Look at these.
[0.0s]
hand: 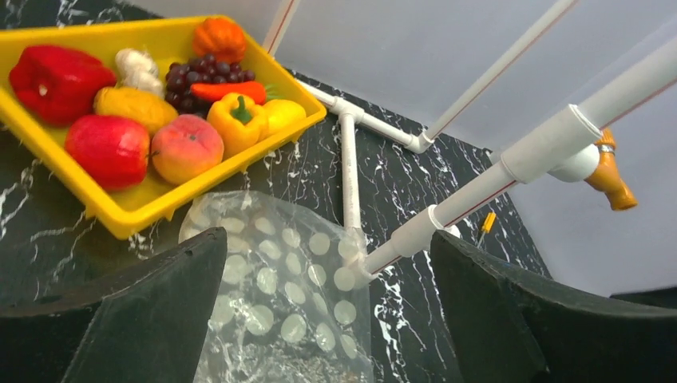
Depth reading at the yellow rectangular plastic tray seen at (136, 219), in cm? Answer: 30.5 centimeters
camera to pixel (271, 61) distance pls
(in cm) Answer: 57.6 centimeters
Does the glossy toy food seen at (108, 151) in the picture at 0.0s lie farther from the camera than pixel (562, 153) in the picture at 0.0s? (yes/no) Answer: Yes
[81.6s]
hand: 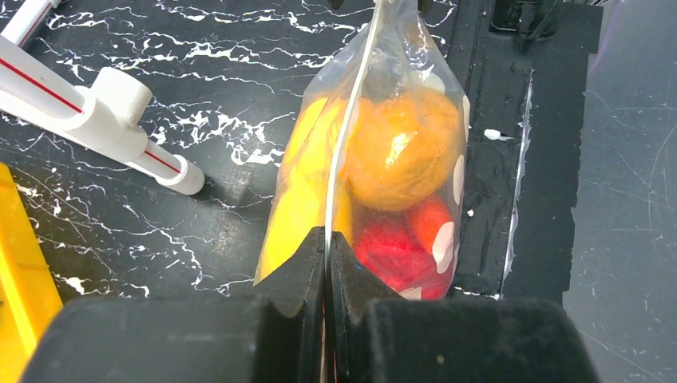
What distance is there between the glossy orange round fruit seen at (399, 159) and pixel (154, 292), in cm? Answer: 32.2 centimeters
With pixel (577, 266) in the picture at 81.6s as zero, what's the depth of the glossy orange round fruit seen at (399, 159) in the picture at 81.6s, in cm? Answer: -14.2 centimeters
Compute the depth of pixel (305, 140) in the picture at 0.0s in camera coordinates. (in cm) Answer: 60.1 centimeters
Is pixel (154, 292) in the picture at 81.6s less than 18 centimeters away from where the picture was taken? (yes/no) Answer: No
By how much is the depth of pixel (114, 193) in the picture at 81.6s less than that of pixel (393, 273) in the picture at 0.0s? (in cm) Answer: 11.2 centimeters
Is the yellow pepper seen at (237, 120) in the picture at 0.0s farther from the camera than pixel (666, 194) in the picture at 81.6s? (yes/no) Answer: Yes
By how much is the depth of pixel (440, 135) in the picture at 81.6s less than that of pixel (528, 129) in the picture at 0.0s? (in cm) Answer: 79.4 centimeters
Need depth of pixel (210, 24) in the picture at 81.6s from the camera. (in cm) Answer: 46.6 centimeters
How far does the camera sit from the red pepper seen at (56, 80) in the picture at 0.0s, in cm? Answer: 34.6 centimeters
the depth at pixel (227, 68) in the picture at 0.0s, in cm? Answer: 50.4 centimeters
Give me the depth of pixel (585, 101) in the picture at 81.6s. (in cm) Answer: 36.0 centimeters
